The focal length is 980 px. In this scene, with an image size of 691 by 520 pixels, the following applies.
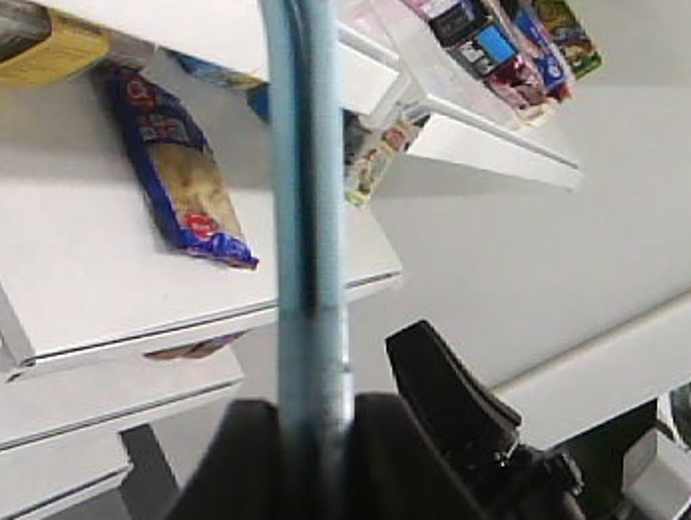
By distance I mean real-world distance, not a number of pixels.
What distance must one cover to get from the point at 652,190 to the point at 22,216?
41.40 inches

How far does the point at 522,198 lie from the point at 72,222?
3.109ft

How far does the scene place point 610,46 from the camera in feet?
4.910

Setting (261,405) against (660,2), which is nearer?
(261,405)

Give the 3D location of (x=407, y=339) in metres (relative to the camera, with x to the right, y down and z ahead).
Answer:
(0.032, 0.041, 0.509)

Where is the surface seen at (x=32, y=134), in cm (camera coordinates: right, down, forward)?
(-24.1, -9.7, 75.8)

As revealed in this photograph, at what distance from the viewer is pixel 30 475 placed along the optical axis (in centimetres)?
137.5

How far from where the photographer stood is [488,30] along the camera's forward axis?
2.322ft

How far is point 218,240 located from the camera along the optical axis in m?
0.868

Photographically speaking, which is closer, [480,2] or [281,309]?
[281,309]

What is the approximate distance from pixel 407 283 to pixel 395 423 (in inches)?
59.87

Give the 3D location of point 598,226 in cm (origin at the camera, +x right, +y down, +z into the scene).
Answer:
(38.6, -5.2, 151.7)

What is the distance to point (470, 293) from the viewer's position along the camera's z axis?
1588 mm

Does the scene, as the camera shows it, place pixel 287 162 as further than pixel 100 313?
No

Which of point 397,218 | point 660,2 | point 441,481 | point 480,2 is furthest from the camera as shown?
point 397,218

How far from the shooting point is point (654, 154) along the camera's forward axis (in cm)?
148.4

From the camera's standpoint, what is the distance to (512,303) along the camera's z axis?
61.64 inches

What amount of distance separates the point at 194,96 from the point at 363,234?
1.214ft

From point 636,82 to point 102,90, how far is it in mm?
895

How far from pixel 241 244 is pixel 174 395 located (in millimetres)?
475

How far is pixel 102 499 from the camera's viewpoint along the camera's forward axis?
1765 millimetres

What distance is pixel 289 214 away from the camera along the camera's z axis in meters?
0.102

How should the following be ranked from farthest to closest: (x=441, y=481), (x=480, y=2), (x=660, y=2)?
(x=660, y=2)
(x=480, y=2)
(x=441, y=481)
